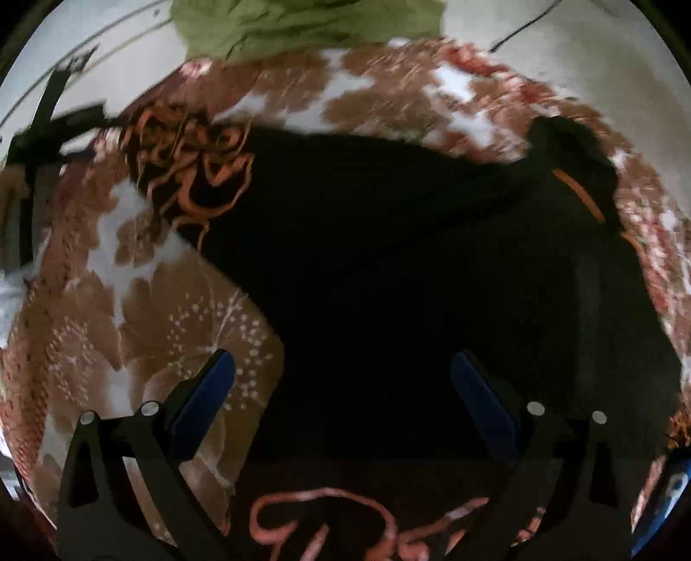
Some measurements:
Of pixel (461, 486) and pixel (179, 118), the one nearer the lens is pixel (461, 486).
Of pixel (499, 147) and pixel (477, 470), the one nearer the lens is pixel (477, 470).
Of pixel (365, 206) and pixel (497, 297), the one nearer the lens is pixel (497, 297).
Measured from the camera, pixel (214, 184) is 242 mm away.
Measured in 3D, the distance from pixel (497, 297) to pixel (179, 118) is 463 mm.
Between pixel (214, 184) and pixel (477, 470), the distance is 356 mm.
